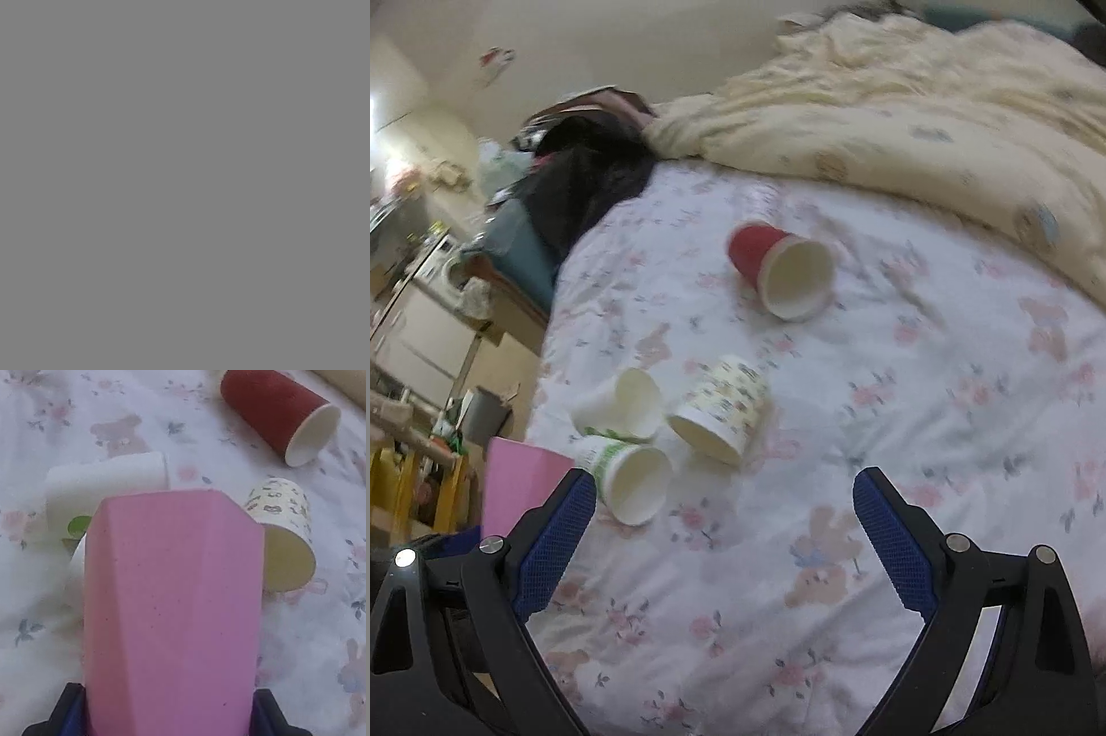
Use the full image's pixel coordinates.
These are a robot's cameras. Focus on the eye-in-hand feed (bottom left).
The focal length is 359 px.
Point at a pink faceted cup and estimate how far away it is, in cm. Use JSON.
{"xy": [171, 639], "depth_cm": 9.8}
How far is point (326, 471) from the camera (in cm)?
36.1
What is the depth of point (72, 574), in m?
0.202
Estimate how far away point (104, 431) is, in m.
0.310
